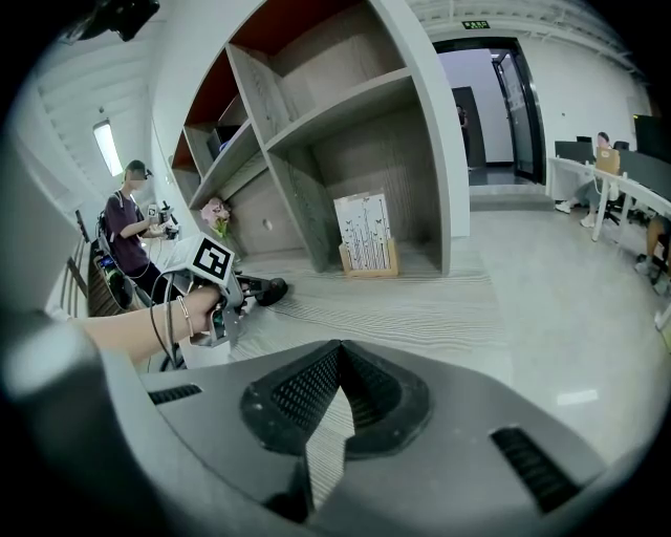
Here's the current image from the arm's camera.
Q: Less than 40 cm from the camera: is that where point (294, 184) is? Answer in JSON.
A: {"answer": true}
Q: From the camera, how far is point (351, 160) (centimetres)? Answer in JSON.
A: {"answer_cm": 30.5}
Q: Work out how far point (303, 124) is from the camera's viewpoint. (Unit: centimetres) Answer in JSON.
A: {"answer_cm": 18.1}
Q: How far is point (405, 297) from me, looking through this camera (centimetres)? Answer in JSON.
A: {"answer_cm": 21.6}
